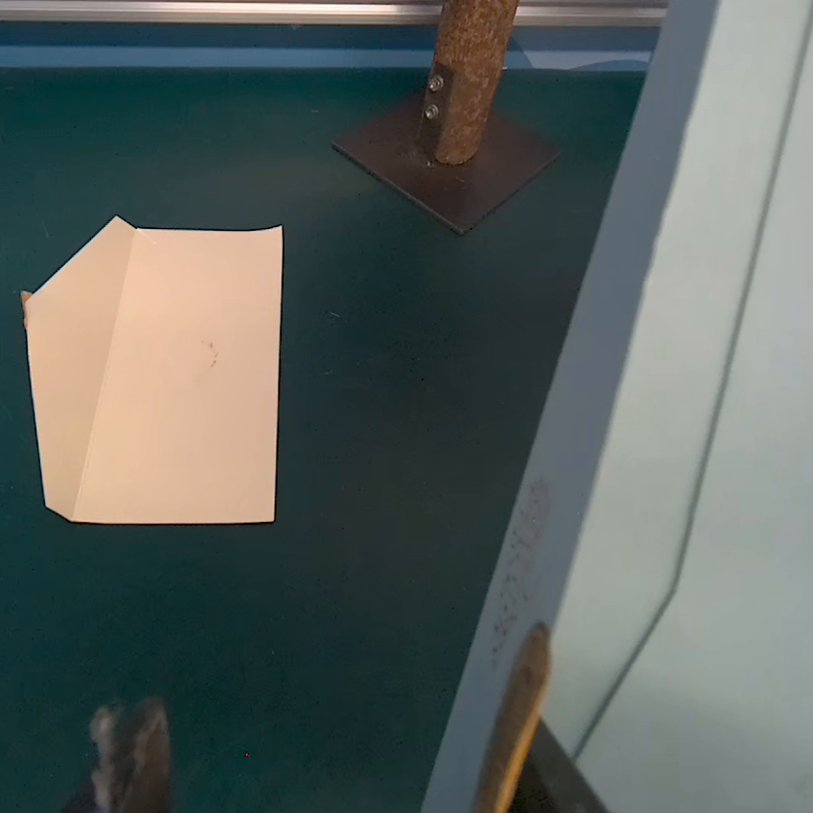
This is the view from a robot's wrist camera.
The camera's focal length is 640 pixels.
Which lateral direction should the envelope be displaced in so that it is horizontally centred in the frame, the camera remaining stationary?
right
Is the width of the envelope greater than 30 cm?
No.
